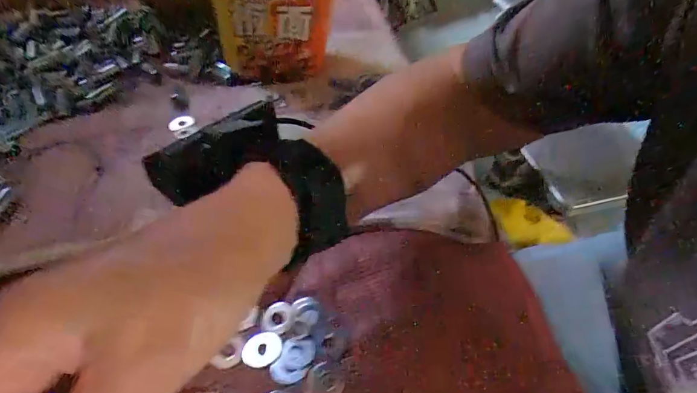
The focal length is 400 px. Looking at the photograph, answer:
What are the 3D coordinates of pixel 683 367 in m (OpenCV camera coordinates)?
(0.186, 0.095, 0.224)

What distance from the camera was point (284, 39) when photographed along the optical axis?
1.339ft

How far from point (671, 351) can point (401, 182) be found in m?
0.21

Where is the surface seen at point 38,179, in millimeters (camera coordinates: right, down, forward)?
(-267, -14, 347)

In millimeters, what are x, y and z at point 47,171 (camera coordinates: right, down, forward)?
(-266, -22, 356)

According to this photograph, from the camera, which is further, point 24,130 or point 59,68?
point 59,68

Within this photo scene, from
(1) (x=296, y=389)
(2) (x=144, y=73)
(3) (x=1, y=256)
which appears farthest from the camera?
(2) (x=144, y=73)

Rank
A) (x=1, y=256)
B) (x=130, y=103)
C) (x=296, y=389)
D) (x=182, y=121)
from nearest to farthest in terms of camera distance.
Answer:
(x=296, y=389) → (x=1, y=256) → (x=182, y=121) → (x=130, y=103)

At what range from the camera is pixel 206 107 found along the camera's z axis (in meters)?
0.42

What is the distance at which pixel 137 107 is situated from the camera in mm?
419

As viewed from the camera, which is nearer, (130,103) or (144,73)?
(130,103)

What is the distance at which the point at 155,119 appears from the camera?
1.295 ft

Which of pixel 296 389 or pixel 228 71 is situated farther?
pixel 228 71

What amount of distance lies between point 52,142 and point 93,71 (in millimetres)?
127

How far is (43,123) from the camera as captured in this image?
0.41 meters

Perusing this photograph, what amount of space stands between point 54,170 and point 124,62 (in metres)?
0.20

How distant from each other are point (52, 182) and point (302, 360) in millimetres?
270

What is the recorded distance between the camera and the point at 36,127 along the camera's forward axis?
0.40 m

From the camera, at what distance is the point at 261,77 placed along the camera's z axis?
447 mm

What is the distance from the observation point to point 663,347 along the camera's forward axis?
237 mm

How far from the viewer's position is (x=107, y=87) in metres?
0.46

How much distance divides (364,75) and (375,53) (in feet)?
0.15

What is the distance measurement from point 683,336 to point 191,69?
1.646ft
